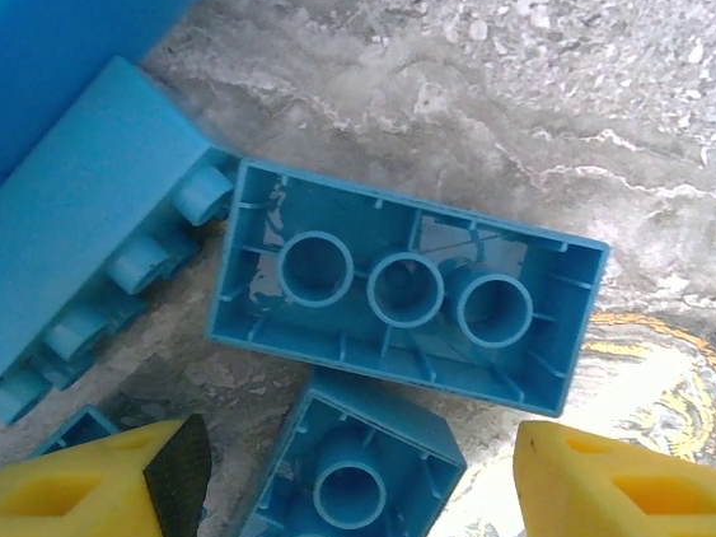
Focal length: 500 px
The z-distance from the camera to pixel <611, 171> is 10.6 cm.
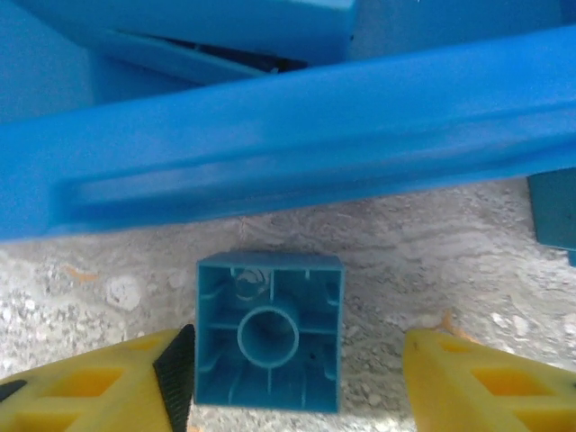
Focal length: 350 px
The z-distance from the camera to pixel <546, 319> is 9.3 cm.
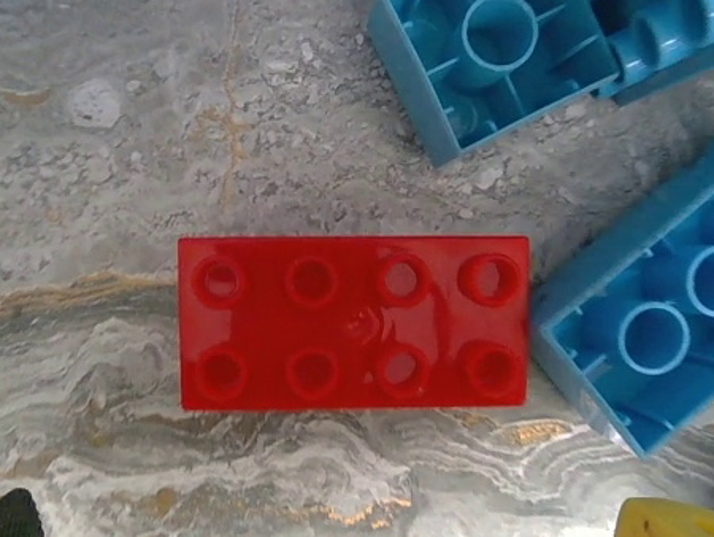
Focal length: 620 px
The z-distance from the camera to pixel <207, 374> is 10.9 cm.
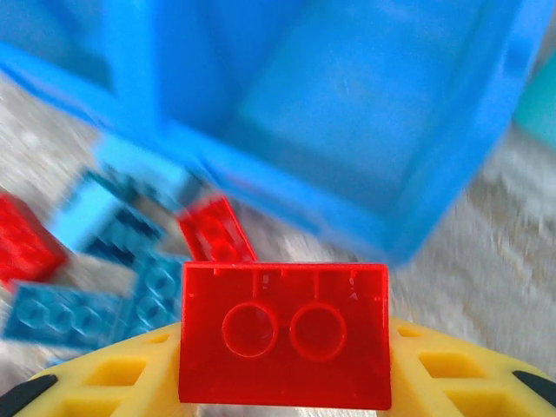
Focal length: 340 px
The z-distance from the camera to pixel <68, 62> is 26.8 cm.
